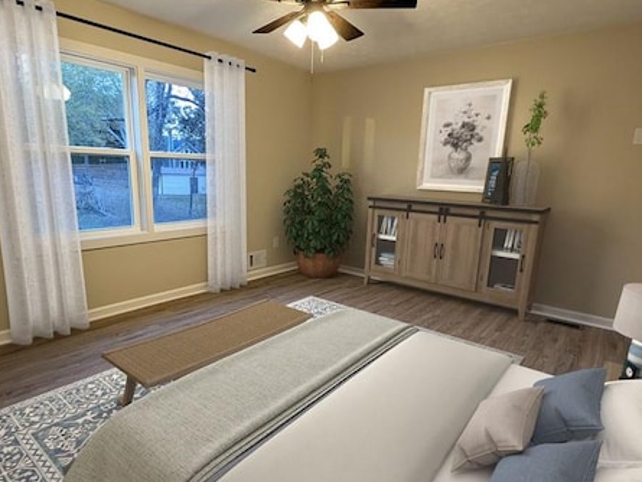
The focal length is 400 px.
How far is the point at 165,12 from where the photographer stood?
3276mm

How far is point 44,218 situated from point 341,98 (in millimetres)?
3457

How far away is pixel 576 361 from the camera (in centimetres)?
284

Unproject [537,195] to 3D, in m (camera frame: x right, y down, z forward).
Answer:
(2.00, -0.41, 3.78)

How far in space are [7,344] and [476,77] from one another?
4.54m

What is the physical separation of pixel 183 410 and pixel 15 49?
266 centimetres

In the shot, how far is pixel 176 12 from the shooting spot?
10.7 feet

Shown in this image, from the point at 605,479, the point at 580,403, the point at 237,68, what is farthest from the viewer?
the point at 237,68

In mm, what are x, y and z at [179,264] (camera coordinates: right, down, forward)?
(-1400, 241, 3912)

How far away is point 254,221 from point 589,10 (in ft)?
11.4

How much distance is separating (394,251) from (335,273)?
0.93 m

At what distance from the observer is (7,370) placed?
243 centimetres

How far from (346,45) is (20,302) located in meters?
3.50

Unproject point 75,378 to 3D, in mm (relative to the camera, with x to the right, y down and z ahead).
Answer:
(-1487, 837, 2360)

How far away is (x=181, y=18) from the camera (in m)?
3.39

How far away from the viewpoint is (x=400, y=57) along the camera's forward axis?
4.31 metres

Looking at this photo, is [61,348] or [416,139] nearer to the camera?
[61,348]

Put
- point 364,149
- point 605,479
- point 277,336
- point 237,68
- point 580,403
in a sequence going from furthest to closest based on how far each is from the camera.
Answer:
point 364,149 > point 237,68 > point 277,336 > point 580,403 > point 605,479

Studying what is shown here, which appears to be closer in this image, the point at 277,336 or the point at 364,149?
the point at 277,336

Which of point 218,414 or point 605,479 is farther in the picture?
point 218,414

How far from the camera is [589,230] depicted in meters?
3.57

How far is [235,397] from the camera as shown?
138cm

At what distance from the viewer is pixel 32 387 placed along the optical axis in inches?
88.6
